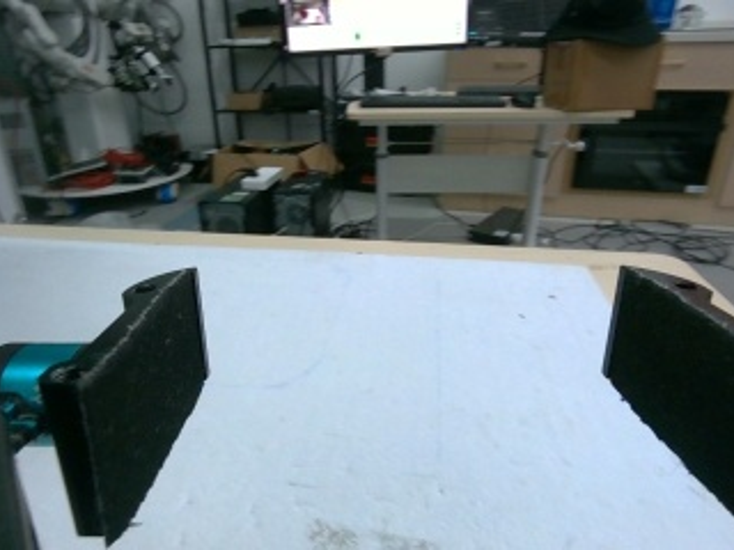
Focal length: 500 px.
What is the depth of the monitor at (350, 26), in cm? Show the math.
Physical size ≈ 61.7 cm
Edge pixels: (285, 26), (466, 26)
Size in pixels = 466 − 285 = 181 px
Depth = focal length × physical size ÷ size in pixels = 500 × 61.7 ÷ 181 = 170.4 cm
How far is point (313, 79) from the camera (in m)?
3.41
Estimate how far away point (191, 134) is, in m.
3.57
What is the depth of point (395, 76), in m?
3.17
